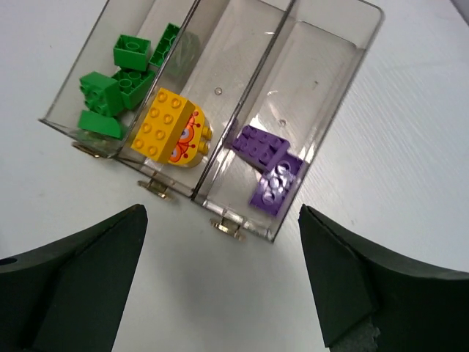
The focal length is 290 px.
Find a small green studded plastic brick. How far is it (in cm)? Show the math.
Pixel: (91, 121)
Edge pixels: (100, 134), (105, 116)
Span in pixels = √((105 - 100)² + (134 - 116)²) = 19 px
Real span ≈ 1.8 cm
Depth = focal length · real span / span in pixels = 290 · 1.8 / 19 = 27.5 cm
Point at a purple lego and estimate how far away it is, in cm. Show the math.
Pixel: (259, 148)
Edge pixels: (241, 132), (279, 160)
Span in pixels = √((279 - 241)² + (160 - 132)²) = 47 px
Real span ≈ 4.8 cm
Depth = focal length · real span / span in pixels = 290 · 4.8 / 47 = 29.6 cm
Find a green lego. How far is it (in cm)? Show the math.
Pixel: (130, 49)
Edge pixels: (113, 49), (148, 56)
Span in pixels = √((148 - 113)² + (56 - 49)²) = 36 px
Real span ≈ 3.4 cm
Depth = focal length · real span / span in pixels = 290 · 3.4 / 36 = 27.4 cm
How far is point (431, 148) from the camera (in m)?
0.297
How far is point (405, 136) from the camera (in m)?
0.299
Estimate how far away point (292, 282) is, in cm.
30.0
